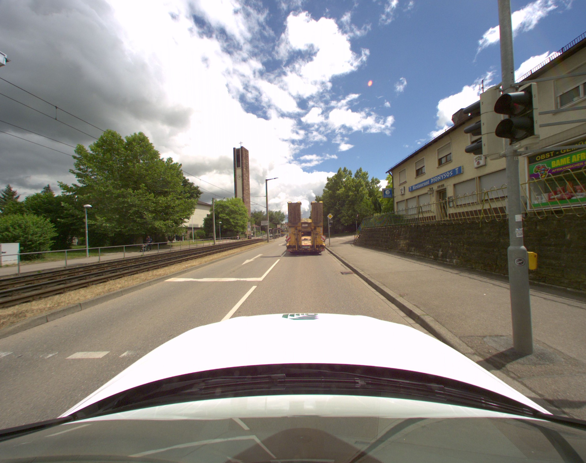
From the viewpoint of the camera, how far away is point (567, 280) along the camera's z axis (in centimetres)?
447

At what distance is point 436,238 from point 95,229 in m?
28.1

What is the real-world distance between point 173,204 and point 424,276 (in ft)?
88.9

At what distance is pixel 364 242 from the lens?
1810 centimetres

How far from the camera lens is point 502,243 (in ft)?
19.8

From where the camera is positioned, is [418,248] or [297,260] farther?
[297,260]

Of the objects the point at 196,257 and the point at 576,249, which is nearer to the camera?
the point at 576,249

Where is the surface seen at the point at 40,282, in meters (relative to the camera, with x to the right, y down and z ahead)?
(-9.99, 2.00, 8.53)

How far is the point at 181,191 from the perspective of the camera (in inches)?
1149

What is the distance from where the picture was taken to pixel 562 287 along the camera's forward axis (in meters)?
4.56

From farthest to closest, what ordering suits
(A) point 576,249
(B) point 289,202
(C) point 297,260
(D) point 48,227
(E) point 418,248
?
1. (D) point 48,227
2. (B) point 289,202
3. (C) point 297,260
4. (E) point 418,248
5. (A) point 576,249

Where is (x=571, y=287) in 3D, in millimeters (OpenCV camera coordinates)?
(5510, 1142, 4408)

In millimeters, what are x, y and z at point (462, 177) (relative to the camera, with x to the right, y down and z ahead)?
(10823, -3430, 14348)

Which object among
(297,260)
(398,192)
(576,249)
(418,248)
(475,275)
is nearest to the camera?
(576,249)

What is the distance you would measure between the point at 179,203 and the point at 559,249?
96.2 feet

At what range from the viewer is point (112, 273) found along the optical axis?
33.9ft

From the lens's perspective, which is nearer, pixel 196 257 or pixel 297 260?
pixel 297 260

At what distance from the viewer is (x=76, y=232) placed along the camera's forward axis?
2276 centimetres

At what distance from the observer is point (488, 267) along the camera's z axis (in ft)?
20.7

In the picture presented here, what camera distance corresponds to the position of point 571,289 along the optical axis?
440 cm

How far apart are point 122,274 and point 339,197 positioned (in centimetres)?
4717

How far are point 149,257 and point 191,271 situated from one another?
11.3 metres

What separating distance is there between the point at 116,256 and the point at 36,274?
892cm
